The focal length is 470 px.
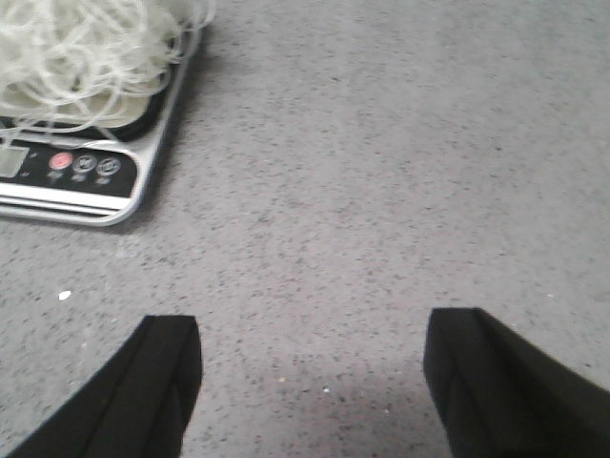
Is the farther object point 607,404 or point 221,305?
point 221,305

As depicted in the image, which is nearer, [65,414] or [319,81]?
[65,414]

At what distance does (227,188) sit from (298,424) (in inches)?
5.83

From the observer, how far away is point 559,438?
0.07m

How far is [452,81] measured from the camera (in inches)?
14.18

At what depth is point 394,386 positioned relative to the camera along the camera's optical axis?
0.799ft

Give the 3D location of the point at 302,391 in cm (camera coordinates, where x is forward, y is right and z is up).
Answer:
(24.1, 0.0, -8.9)

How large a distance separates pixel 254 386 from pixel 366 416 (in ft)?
0.19

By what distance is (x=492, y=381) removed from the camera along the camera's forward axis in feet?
0.27

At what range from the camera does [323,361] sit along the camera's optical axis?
24.9 centimetres

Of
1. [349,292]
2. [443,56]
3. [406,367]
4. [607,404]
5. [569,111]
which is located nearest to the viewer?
[607,404]

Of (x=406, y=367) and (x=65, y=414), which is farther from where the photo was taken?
(x=406, y=367)

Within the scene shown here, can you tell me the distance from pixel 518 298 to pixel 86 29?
28.8 centimetres

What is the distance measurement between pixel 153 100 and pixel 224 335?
0.15 metres

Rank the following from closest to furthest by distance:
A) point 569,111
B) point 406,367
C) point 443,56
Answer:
1. point 406,367
2. point 569,111
3. point 443,56

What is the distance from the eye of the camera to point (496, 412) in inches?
2.98

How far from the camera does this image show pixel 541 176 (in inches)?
12.41

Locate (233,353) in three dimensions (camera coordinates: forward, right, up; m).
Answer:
(0.251, -0.037, -0.072)

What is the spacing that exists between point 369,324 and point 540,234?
12.5 centimetres

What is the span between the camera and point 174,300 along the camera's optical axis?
26.5 cm

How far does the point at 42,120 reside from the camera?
28.7 cm

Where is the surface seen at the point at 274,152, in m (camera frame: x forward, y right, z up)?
(0.321, -0.019, 0.045)
